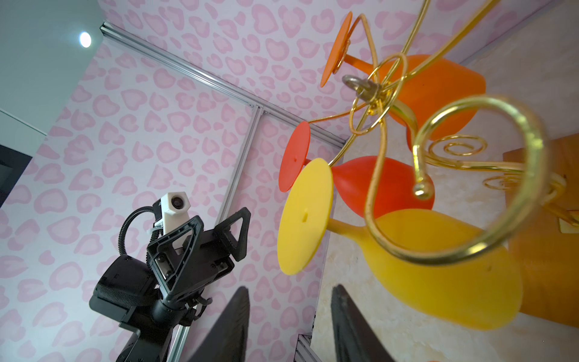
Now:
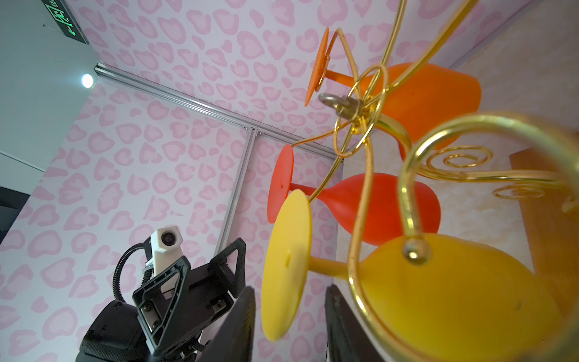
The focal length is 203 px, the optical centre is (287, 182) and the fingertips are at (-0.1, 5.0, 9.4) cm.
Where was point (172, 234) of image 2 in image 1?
[181, 199]
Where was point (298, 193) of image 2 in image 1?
[320, 161]
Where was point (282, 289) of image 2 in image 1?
[299, 240]
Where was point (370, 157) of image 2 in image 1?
[384, 135]
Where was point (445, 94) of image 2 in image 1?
[453, 89]
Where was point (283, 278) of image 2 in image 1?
[300, 230]
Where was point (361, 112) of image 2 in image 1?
[379, 95]
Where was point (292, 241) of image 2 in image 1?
[310, 202]
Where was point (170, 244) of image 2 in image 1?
[179, 208]
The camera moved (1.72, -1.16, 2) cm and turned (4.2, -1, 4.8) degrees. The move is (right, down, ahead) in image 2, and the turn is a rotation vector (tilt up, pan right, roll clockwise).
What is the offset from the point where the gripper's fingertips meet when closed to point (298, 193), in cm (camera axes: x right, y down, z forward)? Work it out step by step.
In image 1: (320, 161)
Lens distortion: small
Without the rotation = (320, 161) rotated by (-4.2, 1, -4.8) degrees = (322, 173)
Shift in x = 322 - 298 = 24 px
Pixels from centre = 322 - 287 = 35 px
Depth = (focal length * move right - pixels from centre * move ahead) / shift = (203 * 1.72 - 35 * 2) / 24 = (349.16 - 70) / 24 = 279.16 / 24 = 11.6 cm
Right of the camera = (x - centre x) * depth / focal length = (298 - 287) * 11.6 / 203 = 0.6 cm
Down from the camera = (y - centre y) * depth / focal length = (193 - 182) * 11.6 / 203 = 0.6 cm
From the fingertips = (right, down, depth) - fingertips = (0.6, 0.6, 11.6) - (-0.1, 5.0, 9.4) = (0.7, -4.4, 2.2) cm
Between the fingers? no
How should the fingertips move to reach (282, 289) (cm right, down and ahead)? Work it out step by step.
In image 1: (299, 240)
Lens distortion: small, but non-square pixels can throw off triangulation
Depth by eye ~ 11.1 cm
Right of the camera ~ -0.3 cm
Down from the camera ~ 5.5 cm
From the fingertips = (right, down, depth) - fingertips = (-0.3, 5.5, 11.1) - (-0.1, 5.0, 9.4) = (-0.2, 0.5, 1.7) cm
Between the fingers? maybe
